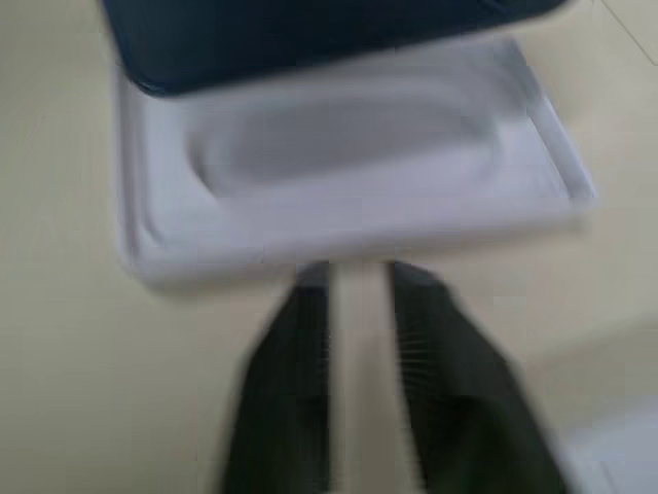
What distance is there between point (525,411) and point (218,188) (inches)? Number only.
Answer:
4.6
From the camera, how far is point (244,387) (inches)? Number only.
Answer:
2.6
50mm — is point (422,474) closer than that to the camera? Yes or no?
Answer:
No.
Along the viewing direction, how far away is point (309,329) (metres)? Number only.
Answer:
0.073
